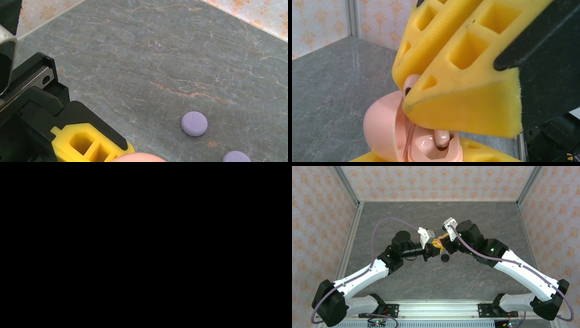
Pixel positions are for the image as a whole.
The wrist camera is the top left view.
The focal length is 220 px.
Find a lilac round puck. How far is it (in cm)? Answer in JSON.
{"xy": [194, 123], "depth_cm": 41.4}
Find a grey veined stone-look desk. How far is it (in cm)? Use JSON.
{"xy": [202, 52], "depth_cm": 53.1}
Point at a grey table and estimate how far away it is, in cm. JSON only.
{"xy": [247, 52], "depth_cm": 52.6}
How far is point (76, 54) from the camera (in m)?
0.546
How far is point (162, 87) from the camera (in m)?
0.483
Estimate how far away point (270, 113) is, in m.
0.437
